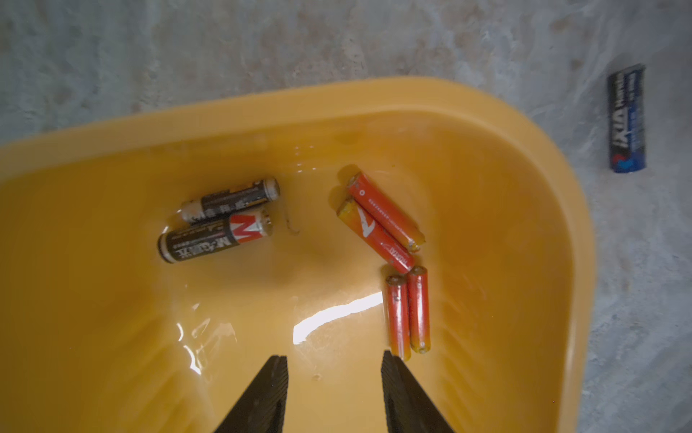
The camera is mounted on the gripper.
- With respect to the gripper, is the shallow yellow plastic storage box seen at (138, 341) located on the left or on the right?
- Pretty sure it's left.
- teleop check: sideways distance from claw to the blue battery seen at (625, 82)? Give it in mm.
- Estimate: 124 millimeters right.
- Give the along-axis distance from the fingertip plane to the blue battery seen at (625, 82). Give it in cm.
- Approx. 5.7 centimeters.
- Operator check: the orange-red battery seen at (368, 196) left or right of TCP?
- Pretty sure it's right.
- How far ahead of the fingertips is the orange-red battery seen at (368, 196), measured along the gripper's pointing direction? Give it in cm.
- Something like 3.6 centimeters.
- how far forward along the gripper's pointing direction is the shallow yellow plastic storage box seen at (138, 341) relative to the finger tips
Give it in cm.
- Something like 0.9 centimeters.
